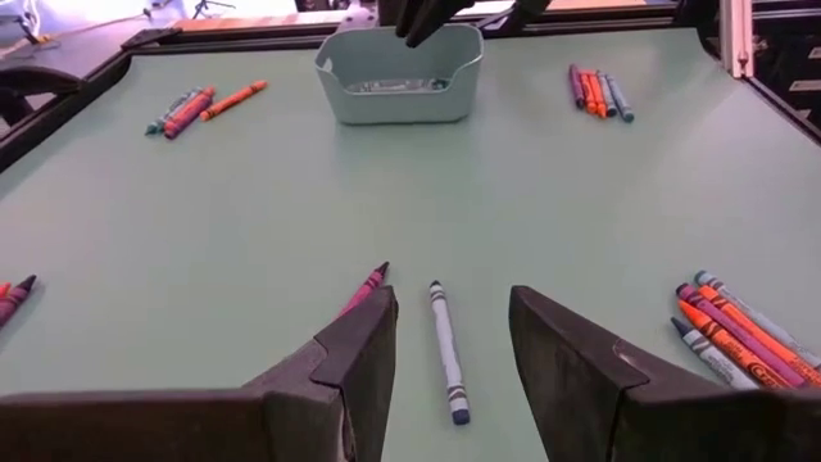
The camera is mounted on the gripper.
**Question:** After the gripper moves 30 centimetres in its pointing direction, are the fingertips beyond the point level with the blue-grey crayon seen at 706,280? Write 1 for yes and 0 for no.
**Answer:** 1

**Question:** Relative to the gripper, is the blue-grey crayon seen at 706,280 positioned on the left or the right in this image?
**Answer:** right

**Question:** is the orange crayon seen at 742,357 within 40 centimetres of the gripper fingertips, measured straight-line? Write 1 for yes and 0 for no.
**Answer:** 1

